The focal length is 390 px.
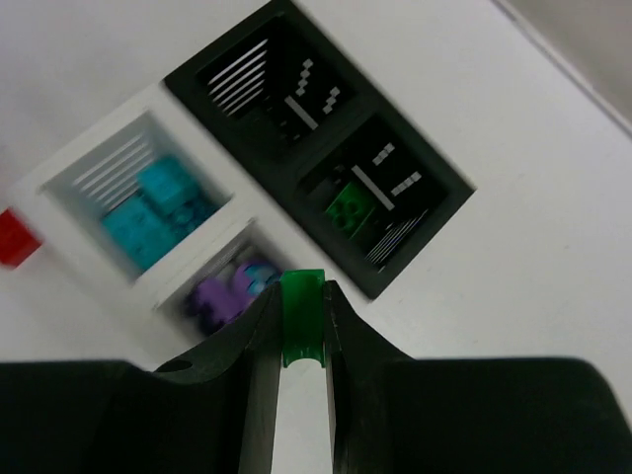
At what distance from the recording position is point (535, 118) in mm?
445

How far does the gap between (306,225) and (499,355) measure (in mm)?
273

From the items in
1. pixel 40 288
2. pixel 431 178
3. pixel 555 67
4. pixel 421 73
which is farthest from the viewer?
pixel 555 67

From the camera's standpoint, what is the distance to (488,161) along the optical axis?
423mm

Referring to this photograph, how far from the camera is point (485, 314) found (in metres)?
0.392

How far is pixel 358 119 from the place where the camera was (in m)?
0.256

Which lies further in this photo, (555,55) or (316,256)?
(555,55)

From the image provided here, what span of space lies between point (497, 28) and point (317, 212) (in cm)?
38.2

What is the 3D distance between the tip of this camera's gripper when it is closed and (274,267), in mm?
152

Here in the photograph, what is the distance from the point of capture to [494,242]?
40.8cm

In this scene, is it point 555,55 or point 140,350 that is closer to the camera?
point 140,350

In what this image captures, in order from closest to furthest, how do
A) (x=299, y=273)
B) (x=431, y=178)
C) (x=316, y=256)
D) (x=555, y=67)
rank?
(x=299, y=273) → (x=316, y=256) → (x=431, y=178) → (x=555, y=67)

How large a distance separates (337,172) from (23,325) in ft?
0.958

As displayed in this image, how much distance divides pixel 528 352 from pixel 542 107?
27.8cm

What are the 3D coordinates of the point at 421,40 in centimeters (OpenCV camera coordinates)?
(11.5, -22.2, 43.2)

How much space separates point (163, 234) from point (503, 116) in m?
0.381

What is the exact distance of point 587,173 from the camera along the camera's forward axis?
0.447 m

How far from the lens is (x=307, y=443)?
339 millimetres

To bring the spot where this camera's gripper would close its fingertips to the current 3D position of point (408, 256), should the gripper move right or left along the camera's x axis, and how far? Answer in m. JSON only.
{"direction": "right", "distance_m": 0.062}

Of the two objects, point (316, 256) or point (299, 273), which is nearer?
point (299, 273)

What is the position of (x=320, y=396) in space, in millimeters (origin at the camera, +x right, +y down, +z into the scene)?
(2, 140, 348)

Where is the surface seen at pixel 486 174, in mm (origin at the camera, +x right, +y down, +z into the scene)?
(182, -71, 420)

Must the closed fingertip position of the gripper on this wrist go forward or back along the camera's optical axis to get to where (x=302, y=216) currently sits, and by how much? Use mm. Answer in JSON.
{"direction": "forward", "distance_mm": 89}

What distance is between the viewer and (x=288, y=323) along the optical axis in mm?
142

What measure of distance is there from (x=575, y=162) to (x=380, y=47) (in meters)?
0.259

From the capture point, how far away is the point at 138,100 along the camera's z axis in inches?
9.10

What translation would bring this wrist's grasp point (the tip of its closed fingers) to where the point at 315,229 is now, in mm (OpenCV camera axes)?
(4, -25, 90)
